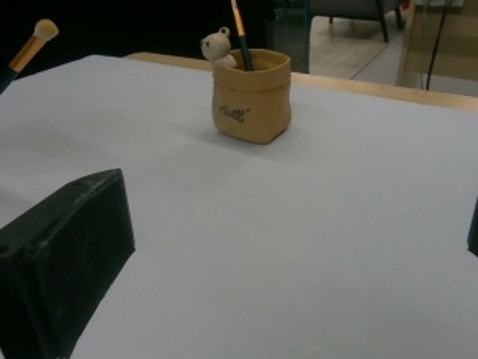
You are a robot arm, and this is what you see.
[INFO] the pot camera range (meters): 0.33
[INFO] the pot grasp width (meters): 0.08
